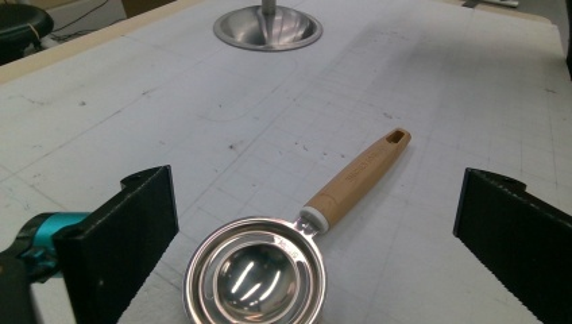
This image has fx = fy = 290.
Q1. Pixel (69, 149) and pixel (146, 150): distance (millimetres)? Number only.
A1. 59

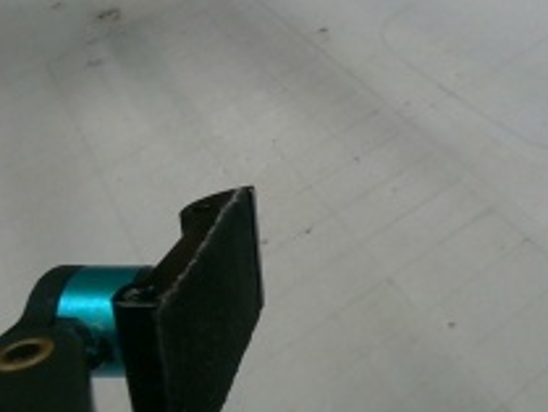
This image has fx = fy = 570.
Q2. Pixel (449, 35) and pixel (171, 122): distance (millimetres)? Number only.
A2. 146

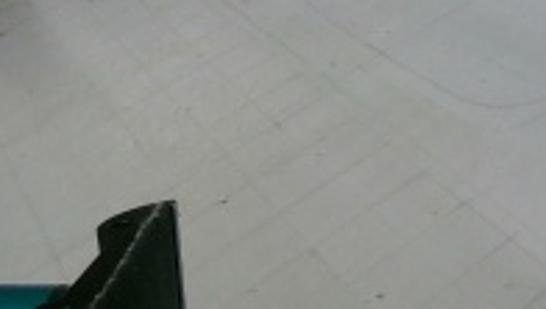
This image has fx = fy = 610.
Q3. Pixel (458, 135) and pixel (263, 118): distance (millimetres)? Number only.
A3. 76

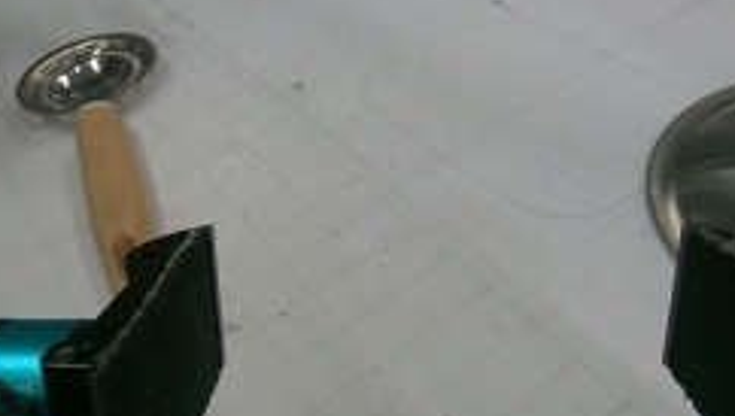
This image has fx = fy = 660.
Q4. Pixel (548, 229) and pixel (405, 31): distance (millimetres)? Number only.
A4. 159

